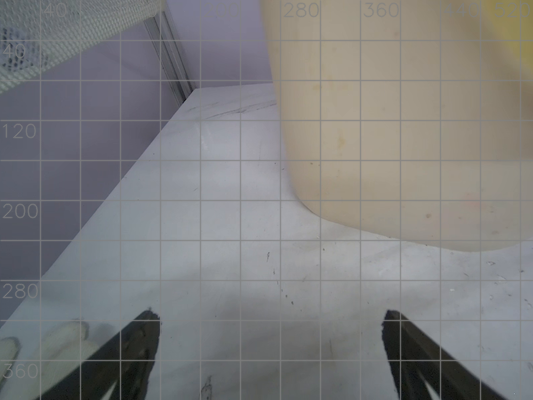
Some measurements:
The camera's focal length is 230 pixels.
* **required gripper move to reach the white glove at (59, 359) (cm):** 13.9 left, then 6.8 down, then 2.8 forward
